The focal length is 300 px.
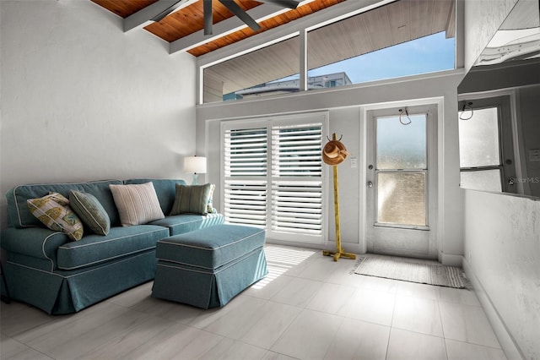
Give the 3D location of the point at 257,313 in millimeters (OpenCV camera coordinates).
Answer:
(-96, 1043, 2381)

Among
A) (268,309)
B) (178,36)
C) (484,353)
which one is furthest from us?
(178,36)

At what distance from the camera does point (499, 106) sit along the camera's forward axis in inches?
60.4

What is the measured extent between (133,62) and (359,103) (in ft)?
10.2

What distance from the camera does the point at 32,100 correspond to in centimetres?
308

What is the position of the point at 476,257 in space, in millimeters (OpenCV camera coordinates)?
(1903, 712, 2799)

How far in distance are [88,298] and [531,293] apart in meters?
2.93

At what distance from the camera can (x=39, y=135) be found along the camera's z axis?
314 cm

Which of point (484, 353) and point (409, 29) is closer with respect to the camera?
point (484, 353)

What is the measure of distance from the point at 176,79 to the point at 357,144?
301 centimetres

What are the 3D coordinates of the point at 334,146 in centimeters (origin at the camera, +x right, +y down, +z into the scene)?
(79, -41, 371)

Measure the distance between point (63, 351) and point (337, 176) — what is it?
10.7 ft

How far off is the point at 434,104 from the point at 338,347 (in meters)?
3.17

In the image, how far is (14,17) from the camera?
9.65 feet

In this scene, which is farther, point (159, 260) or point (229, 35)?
point (229, 35)

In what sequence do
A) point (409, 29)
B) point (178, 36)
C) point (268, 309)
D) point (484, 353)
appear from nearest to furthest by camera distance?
1. point (484, 353)
2. point (268, 309)
3. point (409, 29)
4. point (178, 36)

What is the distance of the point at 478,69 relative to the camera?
6.01 feet

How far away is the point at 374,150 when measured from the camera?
13.5 ft

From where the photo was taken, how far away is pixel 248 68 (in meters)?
4.87

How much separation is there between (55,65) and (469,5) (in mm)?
4440

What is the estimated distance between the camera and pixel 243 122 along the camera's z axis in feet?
16.0

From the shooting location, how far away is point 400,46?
12.6ft

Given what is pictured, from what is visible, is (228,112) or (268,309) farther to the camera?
(228,112)
